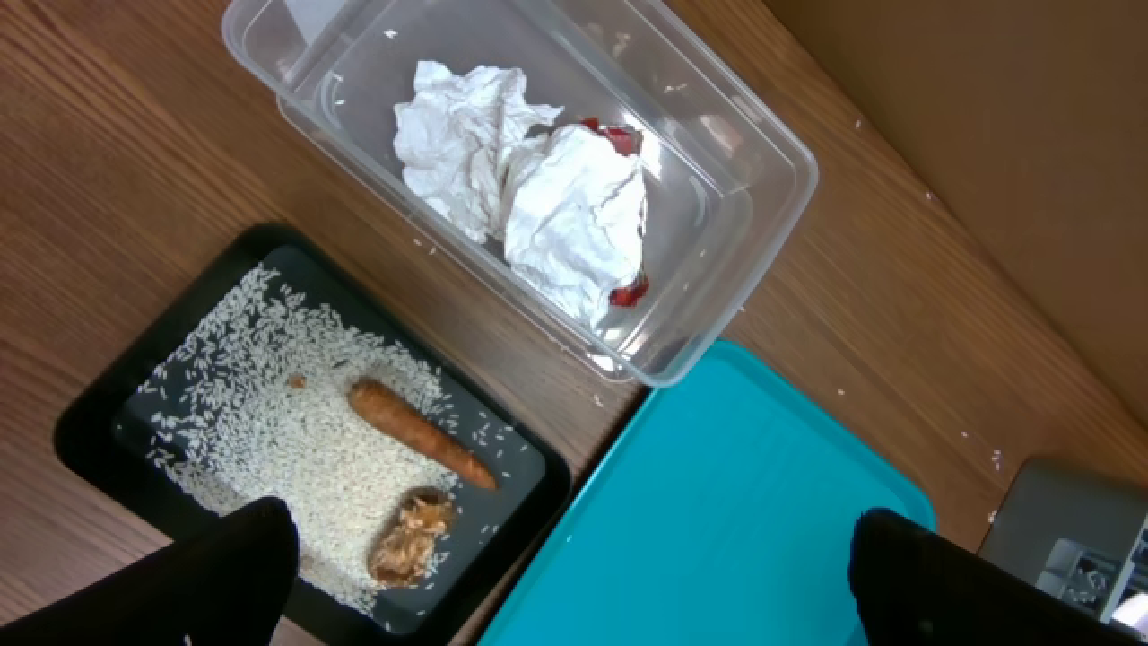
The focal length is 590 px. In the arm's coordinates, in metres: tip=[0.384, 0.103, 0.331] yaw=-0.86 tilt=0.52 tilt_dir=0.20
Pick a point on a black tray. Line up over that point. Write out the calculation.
Black tray: pixel (104, 431)
Going straight down, the gripper lands at: (447, 368)
Gap right in the picture ≈ -0.212 m
Gap up in the picture ≈ -0.039 m
Picture right, in the arm's axes = (cos(yaw), sin(yaw)) = (cos(-0.86), sin(-0.86)) = (0.652, -0.758)
Picture up, in the arm's axes = (-sin(yaw), cos(yaw)) = (0.758, 0.652)
Move = gap right × picture right + gap up × picture up = -0.212 × (0.652, -0.758) + (-0.039) × (0.758, 0.652) = (-0.168, 0.135) m
Target = tip + move = (0.384, 0.103) + (-0.168, 0.135) = (0.216, 0.238) m
Distance to move = √((-0.168)² + 0.135²) = 0.216 m
Lined up before moving (within 0.02 m)? 0.216 ≥ 0.02, so no
